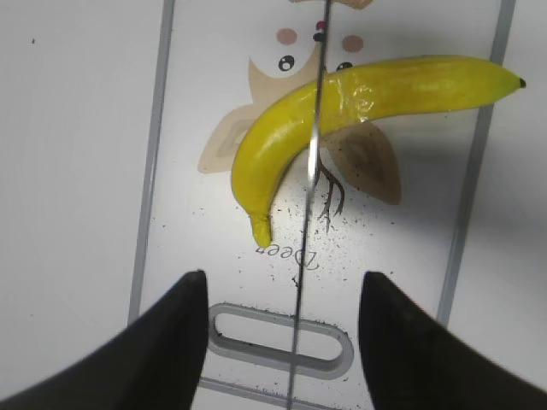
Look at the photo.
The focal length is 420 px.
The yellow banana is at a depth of 23.8 centimetres.
